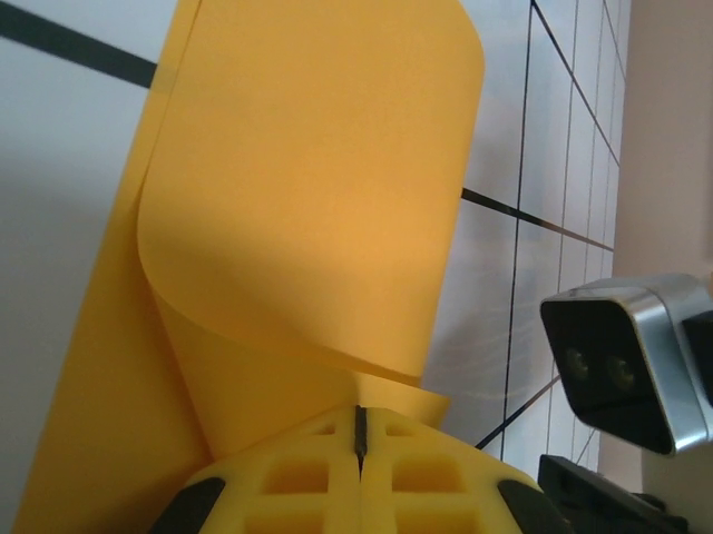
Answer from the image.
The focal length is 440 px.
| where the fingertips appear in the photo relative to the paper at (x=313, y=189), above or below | below |
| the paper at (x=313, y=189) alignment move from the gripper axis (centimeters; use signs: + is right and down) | -1.0, -4.7 |
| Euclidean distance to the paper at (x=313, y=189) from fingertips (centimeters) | 5.2 |
